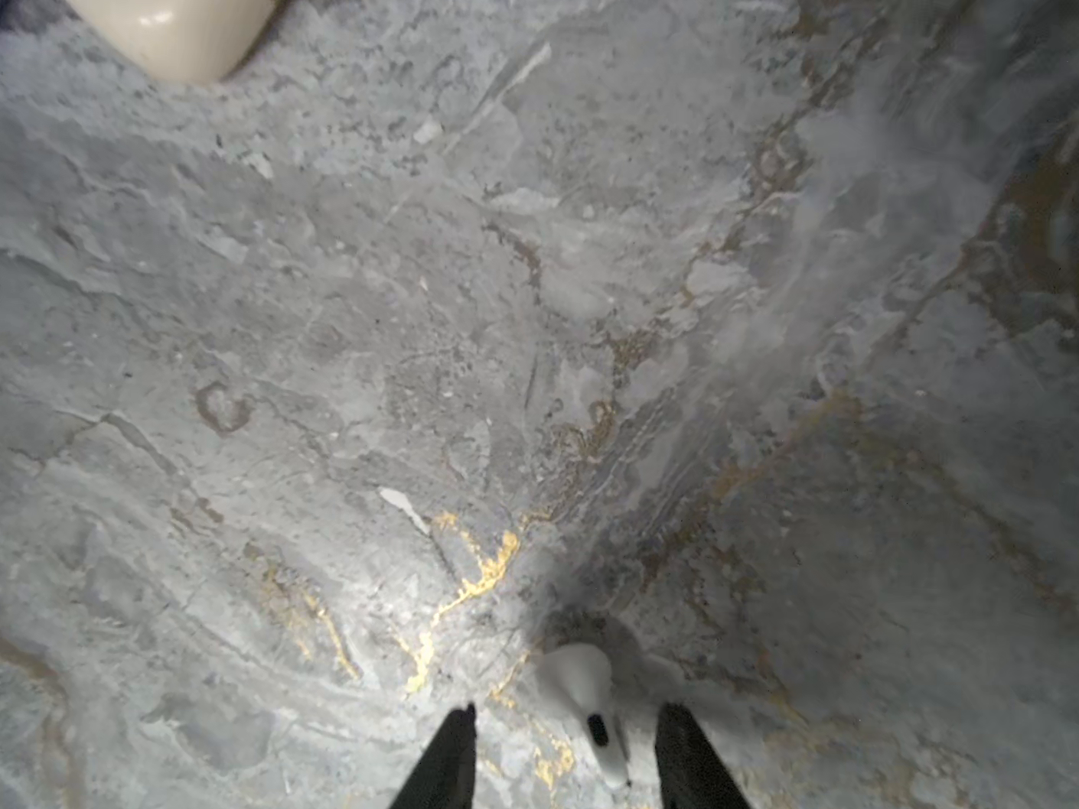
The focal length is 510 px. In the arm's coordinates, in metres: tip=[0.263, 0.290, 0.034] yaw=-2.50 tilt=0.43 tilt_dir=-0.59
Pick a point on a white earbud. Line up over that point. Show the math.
White earbud: at (575, 677)
Where the gripper would land: (570, 702)
Gap right in the image ~ 0.001 m
Gap up in the image ~ 0.004 m
Image right, in the arm's axes = (cos(yaw), sin(yaw)) = (cos(-2.50), sin(-2.50)) = (-0.801, -0.598)
Image up, in the arm's axes = (-sin(yaw), cos(yaw)) = (0.598, -0.801)
Move = gap right * image right + gap up * image up = 0.001 * (-0.801, -0.598) + 0.004 * (0.598, -0.801) = (0.002, -0.004) m
Target = tip + move = (0.263, 0.290) + (0.002, -0.004) = (0.265, 0.286) m
Distance to move = sqrt(0.002**2 + (-0.004)**2) = 0.004 m
Lined up already (within 0.02 m)? 0.004 < 0.02, so yes
